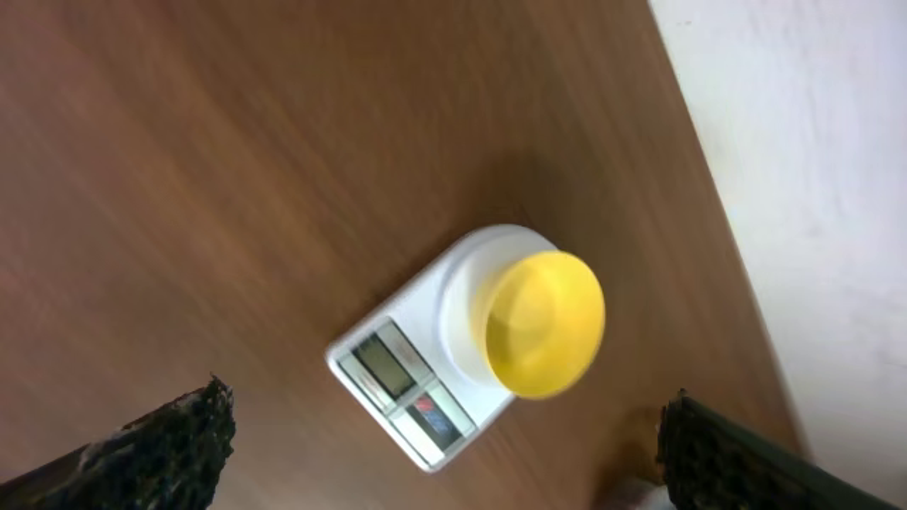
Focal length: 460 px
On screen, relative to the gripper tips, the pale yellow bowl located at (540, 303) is higher.
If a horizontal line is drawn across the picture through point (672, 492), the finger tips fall above it.
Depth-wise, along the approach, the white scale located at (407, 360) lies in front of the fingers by 9.3 inches.
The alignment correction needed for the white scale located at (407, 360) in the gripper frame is 1.5 inches left and 6.9 inches down.
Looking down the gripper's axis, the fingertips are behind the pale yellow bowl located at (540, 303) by 11.2 inches.
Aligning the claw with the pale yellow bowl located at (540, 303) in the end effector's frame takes 3.1 inches right and 5.9 inches down.
